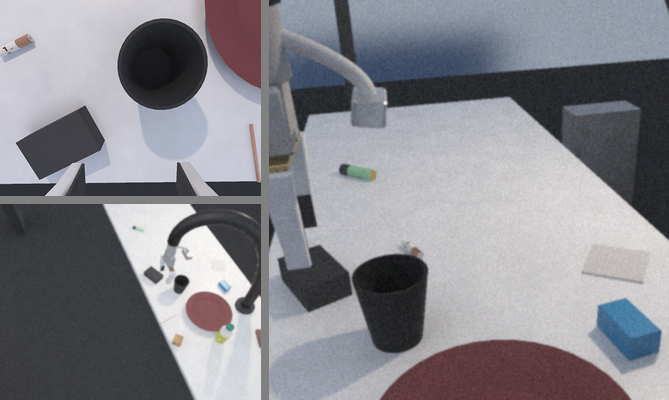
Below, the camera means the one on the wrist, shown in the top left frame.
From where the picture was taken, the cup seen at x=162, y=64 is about 21.1 cm away.
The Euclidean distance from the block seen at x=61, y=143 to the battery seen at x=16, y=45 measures 12.9 cm.
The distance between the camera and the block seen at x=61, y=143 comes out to 20.1 cm.
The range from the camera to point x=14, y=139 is 23.5 cm.
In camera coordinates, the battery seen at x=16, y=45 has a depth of 20.6 cm.
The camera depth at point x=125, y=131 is 23.0 cm.
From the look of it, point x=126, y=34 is 21.1 cm from the camera.
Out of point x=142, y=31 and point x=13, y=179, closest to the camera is point x=142, y=31.
